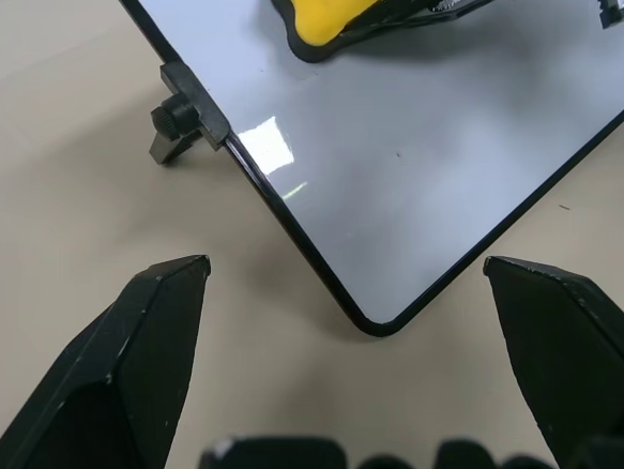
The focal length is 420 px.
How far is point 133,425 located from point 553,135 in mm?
202

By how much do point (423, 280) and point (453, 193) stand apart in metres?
0.04

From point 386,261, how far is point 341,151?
0.04 meters

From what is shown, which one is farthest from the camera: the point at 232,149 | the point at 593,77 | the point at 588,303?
the point at 593,77

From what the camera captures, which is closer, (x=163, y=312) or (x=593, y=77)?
(x=163, y=312)

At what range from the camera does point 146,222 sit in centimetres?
21.9

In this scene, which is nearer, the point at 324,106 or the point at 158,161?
the point at 324,106

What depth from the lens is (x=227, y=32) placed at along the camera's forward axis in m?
0.15

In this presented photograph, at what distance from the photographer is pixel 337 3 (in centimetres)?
14.6

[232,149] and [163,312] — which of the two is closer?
[163,312]

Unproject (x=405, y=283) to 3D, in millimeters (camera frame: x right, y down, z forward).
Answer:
(35, 19, 161)

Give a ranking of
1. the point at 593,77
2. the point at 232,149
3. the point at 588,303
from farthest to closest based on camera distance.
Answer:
the point at 593,77 → the point at 232,149 → the point at 588,303

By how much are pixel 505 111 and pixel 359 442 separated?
0.484 feet

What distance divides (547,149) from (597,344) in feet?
0.48

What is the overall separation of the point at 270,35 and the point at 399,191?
0.08 m

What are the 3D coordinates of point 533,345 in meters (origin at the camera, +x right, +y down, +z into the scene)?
(0.045, 0.022, 0.085)

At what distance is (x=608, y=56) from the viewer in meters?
0.21

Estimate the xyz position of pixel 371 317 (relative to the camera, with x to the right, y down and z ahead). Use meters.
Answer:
(0.022, 0.030, 0.155)

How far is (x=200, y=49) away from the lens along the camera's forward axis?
0.488 feet

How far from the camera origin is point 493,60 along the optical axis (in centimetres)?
18.4

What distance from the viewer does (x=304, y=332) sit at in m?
0.17

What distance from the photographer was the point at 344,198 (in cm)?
15.8

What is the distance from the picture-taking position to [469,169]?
0.17 m
